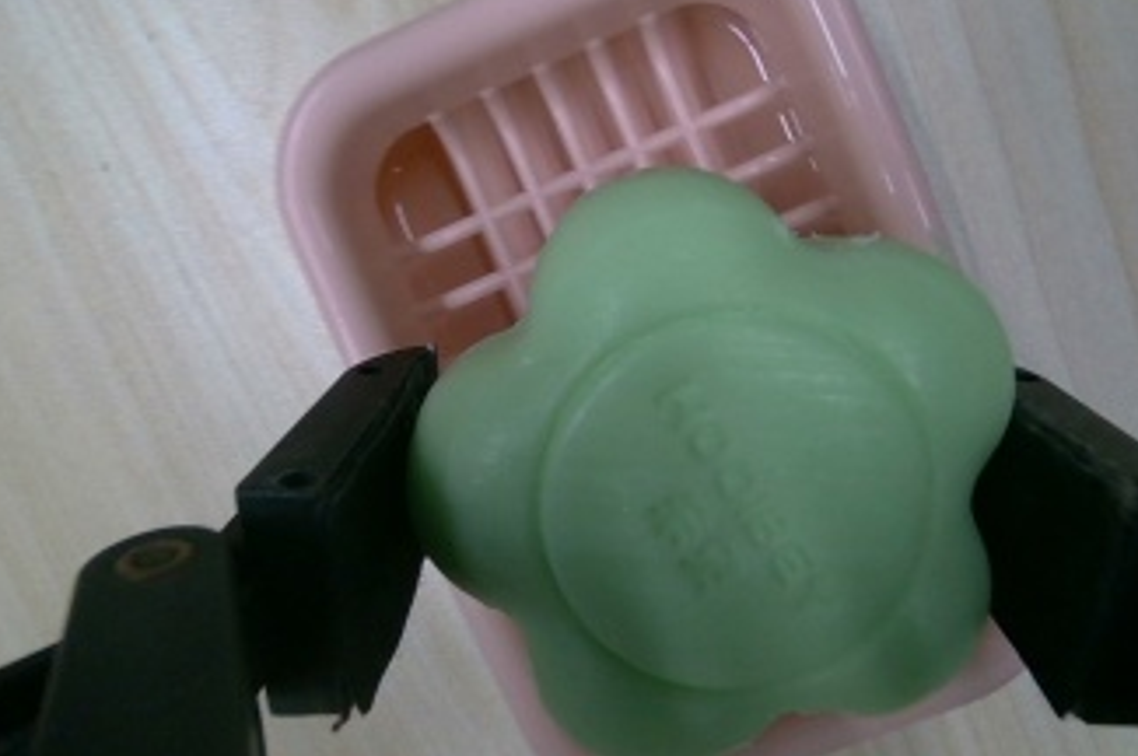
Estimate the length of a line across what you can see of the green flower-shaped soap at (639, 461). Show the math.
Actual size ≈ 5.6 cm
Endpoints: (419, 436), (968, 500)
Size in the image = √((968 - 419)² + (500 - 436)²) = 553 px
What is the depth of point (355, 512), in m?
0.071
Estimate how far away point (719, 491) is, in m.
0.070
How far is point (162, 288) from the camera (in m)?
0.145
